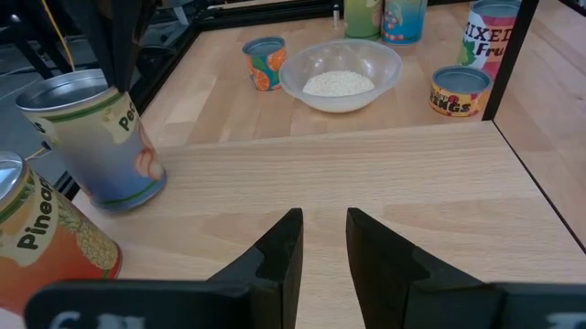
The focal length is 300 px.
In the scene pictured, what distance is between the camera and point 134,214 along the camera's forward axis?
0.258 m

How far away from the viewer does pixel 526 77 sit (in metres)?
0.394

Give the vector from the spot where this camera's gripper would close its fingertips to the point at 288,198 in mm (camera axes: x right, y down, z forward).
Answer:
(-16, 7, 137)

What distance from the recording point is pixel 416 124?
359 millimetres

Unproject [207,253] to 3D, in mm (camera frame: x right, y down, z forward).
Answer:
(-66, 64, 220)

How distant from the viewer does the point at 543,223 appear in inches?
7.91

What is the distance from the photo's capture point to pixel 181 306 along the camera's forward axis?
36mm

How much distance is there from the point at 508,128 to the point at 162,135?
0.434 meters

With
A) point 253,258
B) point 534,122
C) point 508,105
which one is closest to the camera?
point 253,258

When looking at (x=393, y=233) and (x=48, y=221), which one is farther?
(x=48, y=221)

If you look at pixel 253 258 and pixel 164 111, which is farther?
pixel 164 111

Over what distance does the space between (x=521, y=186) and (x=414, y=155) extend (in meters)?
0.081

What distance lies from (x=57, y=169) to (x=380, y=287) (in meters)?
0.421

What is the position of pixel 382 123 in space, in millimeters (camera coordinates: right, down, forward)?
(107, -54, 367)

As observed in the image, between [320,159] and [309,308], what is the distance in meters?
0.133

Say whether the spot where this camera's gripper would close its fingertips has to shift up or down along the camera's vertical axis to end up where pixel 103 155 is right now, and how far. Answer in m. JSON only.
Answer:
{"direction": "up", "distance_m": 0.028}

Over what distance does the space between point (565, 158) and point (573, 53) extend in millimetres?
232

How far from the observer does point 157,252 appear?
0.744 ft

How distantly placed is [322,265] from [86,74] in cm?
23.5

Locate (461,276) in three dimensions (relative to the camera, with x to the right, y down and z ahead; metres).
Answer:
(0.034, 0.023, 0.061)

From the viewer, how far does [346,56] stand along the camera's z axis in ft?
1.416

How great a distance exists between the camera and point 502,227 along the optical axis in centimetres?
20.3

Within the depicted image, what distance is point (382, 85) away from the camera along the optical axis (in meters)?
0.355

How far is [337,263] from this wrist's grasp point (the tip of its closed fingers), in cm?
10.4

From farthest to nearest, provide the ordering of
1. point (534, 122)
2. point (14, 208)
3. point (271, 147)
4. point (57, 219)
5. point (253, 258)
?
point (534, 122) → point (271, 147) → point (57, 219) → point (14, 208) → point (253, 258)

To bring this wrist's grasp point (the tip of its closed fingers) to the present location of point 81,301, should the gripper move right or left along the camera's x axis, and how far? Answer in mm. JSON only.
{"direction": "left", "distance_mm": 36}
